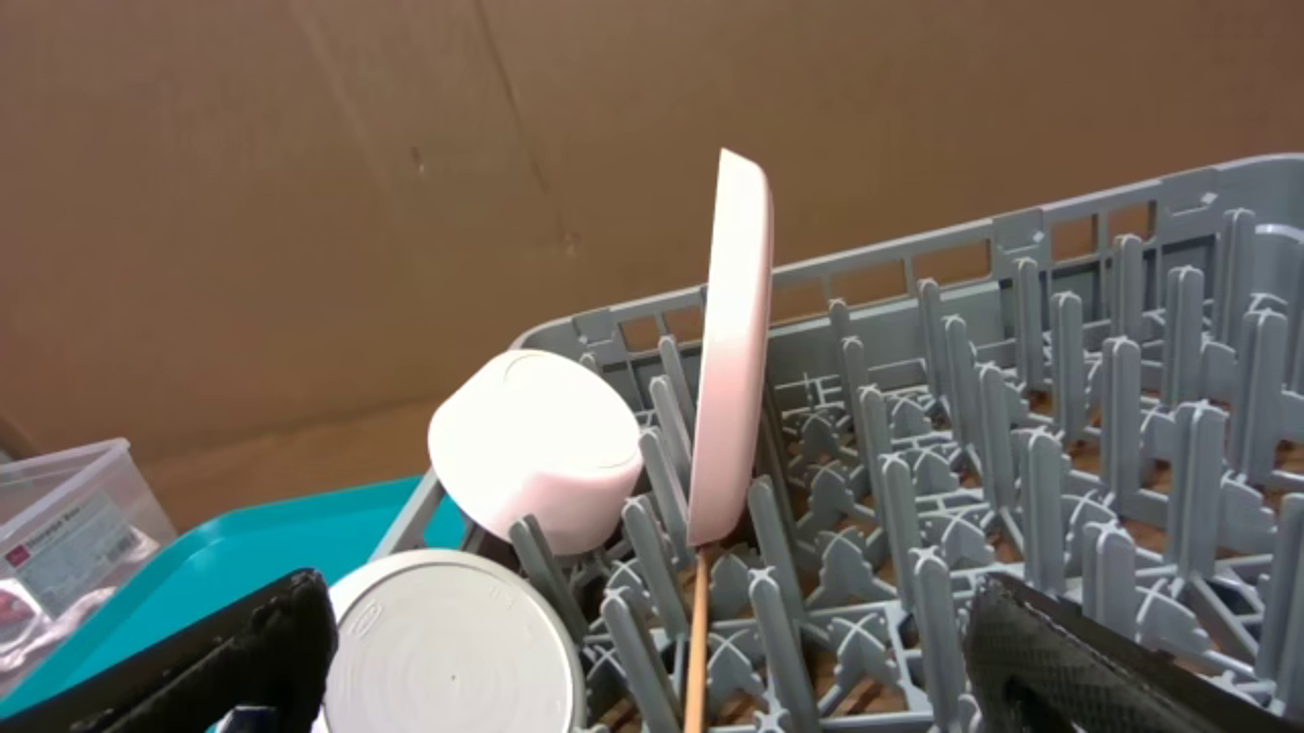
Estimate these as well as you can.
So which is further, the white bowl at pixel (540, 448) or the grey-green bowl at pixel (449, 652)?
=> white bowl
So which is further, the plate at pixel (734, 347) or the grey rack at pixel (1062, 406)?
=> grey rack
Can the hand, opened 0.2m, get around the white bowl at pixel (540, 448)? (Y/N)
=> Y
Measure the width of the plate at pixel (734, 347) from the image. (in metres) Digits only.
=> 0.02
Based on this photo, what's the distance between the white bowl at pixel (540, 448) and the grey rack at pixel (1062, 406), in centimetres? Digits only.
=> 28
